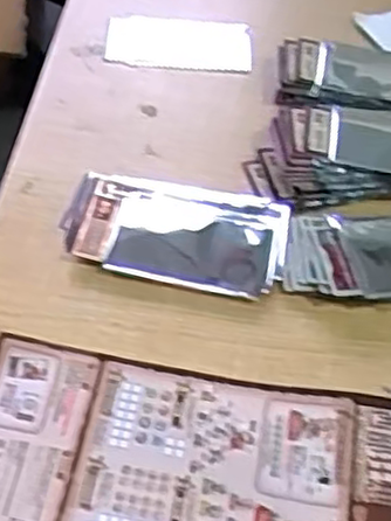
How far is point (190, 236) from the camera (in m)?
0.64
